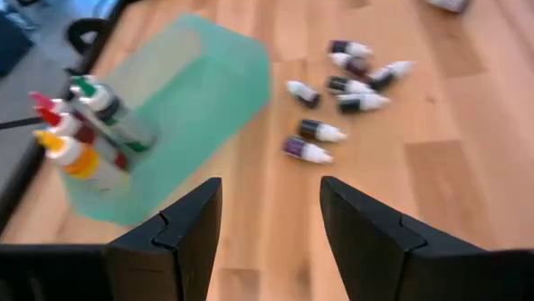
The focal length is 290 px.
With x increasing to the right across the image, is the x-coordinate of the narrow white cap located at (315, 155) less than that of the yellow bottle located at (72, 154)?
no

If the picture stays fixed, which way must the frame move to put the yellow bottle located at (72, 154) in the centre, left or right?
left

